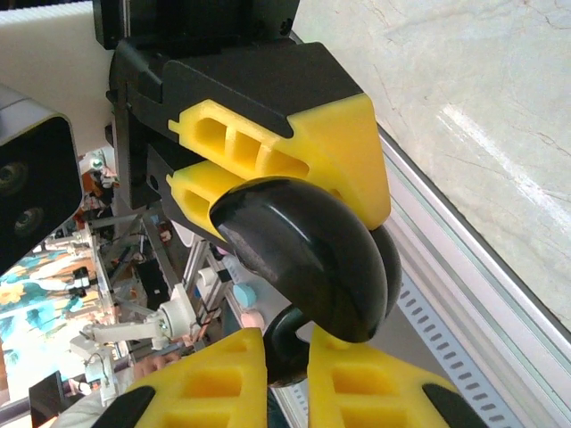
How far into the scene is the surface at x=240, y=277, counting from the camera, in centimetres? About 74.3cm.
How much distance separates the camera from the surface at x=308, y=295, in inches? About 2.7in.
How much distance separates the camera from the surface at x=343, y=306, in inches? About 2.7in.
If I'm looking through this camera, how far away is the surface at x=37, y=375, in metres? About 3.090m.
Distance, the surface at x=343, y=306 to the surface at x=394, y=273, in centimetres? About 2.9cm.
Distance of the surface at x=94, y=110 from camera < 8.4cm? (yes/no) No.
